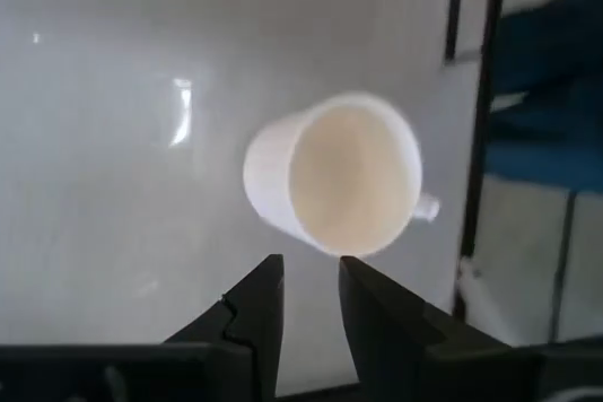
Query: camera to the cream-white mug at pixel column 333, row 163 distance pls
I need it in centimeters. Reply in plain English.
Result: Estimated at 29 cm.
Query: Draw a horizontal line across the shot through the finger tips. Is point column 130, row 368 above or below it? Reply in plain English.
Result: Point column 130, row 368 appears below the finger tips in the shot.
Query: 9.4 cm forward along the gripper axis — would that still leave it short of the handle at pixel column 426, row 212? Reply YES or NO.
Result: YES
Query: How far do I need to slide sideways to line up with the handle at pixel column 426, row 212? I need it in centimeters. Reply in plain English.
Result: 12 cm right or so.
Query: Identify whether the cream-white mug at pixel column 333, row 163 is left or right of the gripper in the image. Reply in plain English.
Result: Right, no doubt.
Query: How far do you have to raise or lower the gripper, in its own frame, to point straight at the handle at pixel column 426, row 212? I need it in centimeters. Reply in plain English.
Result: You'd move 6 cm down.
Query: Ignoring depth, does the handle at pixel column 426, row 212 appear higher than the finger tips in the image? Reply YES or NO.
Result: YES.
